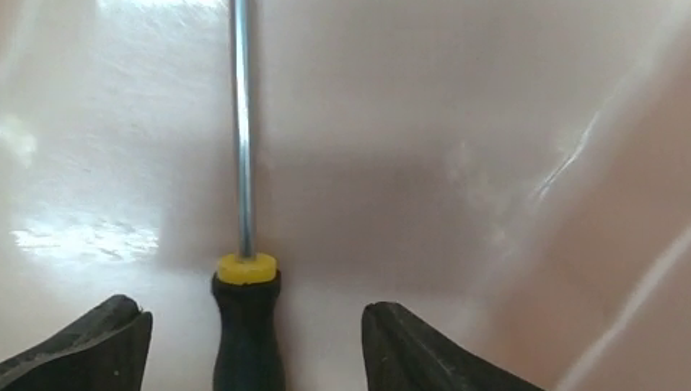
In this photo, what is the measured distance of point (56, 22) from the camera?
0.528ft

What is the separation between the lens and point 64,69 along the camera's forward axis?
164 millimetres

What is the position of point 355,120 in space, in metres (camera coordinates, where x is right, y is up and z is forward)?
(0.002, 0.020, 0.174)

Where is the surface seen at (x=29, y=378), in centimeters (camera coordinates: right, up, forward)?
(-4.6, -2.7, 8.4)

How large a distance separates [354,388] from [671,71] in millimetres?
129

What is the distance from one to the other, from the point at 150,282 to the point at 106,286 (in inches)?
0.55

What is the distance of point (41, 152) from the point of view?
0.554ft

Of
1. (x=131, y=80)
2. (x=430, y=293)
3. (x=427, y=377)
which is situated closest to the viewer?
(x=427, y=377)

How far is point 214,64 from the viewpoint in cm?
16.7

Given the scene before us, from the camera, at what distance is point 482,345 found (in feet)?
0.650

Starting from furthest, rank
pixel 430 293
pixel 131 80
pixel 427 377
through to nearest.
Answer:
1. pixel 430 293
2. pixel 131 80
3. pixel 427 377

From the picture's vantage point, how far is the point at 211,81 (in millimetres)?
169

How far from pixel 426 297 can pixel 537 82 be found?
6.8 centimetres

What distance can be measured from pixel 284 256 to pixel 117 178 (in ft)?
0.176

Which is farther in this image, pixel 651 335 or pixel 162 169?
pixel 651 335

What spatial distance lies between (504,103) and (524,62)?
0.011 meters

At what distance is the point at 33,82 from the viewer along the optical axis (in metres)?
0.164

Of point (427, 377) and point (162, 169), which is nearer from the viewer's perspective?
point (427, 377)

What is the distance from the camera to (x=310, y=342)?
19.2 centimetres

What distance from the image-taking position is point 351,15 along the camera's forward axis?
0.546ft

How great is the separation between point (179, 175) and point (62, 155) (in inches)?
1.34

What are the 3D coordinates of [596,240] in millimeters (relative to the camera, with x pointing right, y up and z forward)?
(74, -14, 196)
